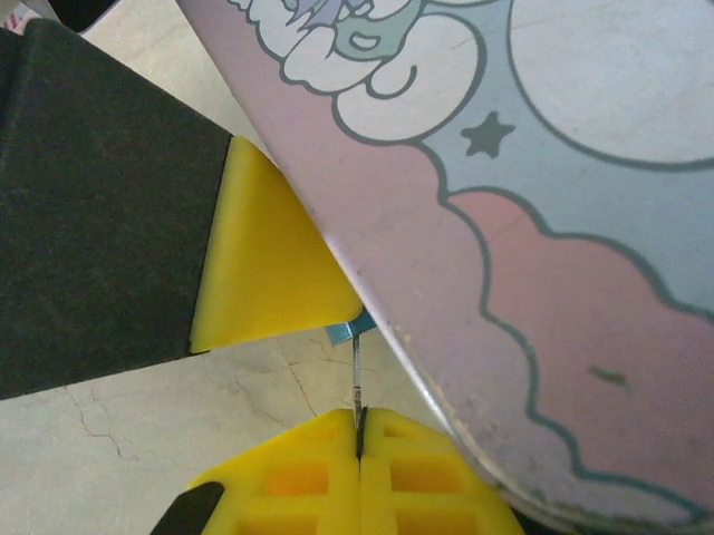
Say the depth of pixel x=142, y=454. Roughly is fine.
15 cm

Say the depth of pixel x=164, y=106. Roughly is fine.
7 cm

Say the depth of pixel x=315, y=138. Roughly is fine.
6 cm

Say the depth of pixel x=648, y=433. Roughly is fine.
3 cm

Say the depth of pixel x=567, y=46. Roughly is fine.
5 cm

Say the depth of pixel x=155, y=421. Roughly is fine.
16 cm

